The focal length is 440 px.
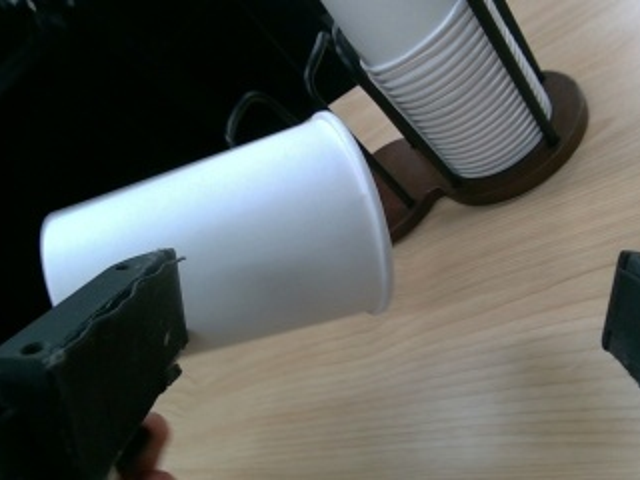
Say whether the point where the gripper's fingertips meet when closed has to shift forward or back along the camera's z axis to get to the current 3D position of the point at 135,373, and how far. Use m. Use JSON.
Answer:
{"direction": "back", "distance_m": 0.035}

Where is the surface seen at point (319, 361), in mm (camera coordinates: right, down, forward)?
(0, 86, 310)

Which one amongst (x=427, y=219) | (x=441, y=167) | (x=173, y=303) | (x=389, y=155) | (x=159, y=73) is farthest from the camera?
(x=159, y=73)

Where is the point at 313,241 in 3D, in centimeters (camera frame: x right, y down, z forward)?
(-0.2, 0.0, 13.0)

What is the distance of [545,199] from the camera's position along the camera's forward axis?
24.1cm

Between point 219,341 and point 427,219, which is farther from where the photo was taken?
point 427,219

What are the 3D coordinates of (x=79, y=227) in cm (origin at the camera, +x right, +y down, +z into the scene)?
(-7.2, -0.4, 13.6)

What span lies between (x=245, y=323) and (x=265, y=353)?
0.785 feet

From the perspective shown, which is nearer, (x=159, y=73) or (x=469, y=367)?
(x=469, y=367)

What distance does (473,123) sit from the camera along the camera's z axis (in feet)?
0.79

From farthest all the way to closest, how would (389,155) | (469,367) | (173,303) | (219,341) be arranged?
(389,155)
(469,367)
(219,341)
(173,303)

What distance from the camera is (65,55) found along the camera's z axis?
117.9cm

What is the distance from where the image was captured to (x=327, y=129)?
13.8 cm

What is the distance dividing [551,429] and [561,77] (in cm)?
21.6

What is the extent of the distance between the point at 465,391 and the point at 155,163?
4.284 ft

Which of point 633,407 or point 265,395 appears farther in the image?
point 265,395

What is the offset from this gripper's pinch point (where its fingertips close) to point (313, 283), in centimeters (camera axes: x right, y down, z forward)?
(-2.0, 0.7, 2.3)

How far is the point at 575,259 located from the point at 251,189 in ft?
0.56

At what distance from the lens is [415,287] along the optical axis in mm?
279

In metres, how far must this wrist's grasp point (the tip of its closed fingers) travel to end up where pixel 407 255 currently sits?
0.20

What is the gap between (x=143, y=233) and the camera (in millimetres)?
131

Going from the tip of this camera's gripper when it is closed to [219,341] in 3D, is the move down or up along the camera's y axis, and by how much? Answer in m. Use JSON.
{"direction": "down", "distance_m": 0.025}

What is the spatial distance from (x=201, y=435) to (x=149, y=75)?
1199mm

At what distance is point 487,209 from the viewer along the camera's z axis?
10.65 inches

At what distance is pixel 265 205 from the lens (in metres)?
0.13

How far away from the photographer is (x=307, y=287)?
13.5cm

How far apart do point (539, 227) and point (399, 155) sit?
150mm
